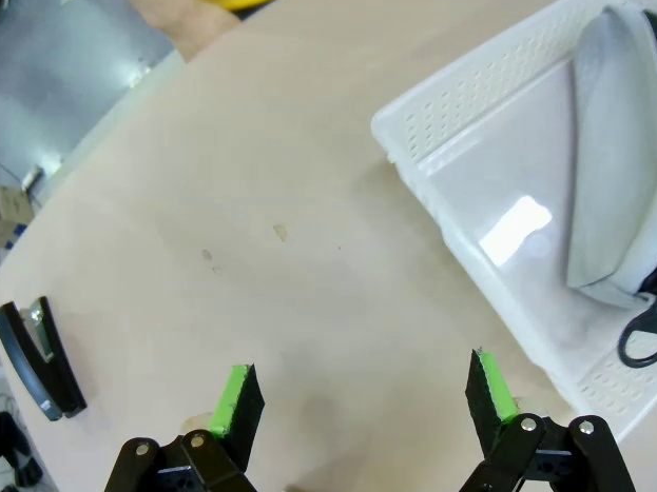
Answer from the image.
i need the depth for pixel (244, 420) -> 112mm
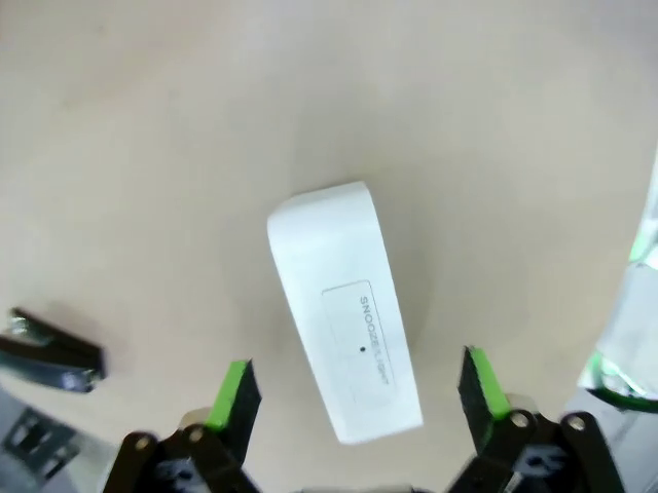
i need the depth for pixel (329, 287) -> 158mm
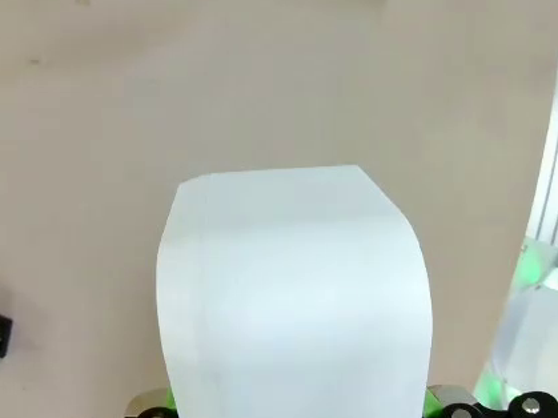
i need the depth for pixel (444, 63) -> 378mm
